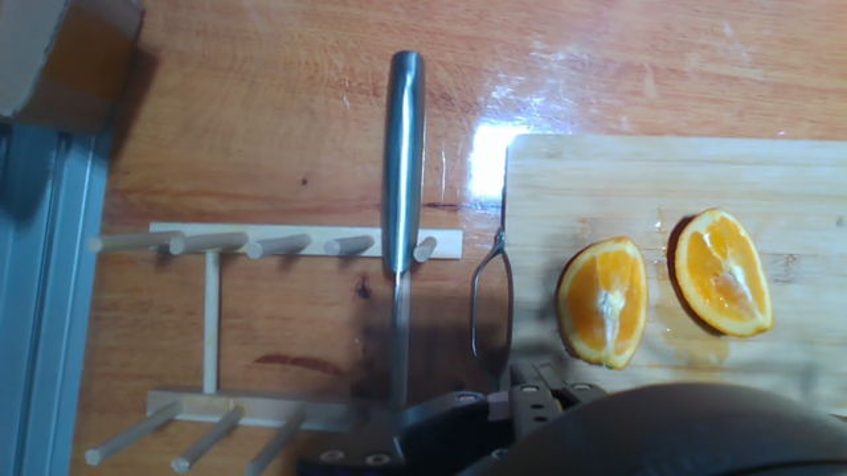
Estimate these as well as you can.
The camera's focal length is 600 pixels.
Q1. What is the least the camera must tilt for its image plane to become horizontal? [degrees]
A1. 4

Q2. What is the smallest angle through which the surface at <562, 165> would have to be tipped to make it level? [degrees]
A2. 1

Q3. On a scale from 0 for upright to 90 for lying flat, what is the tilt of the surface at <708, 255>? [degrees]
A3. 65

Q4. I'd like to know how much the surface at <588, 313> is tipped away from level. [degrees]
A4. 31

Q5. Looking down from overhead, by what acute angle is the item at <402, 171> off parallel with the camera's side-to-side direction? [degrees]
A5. 87

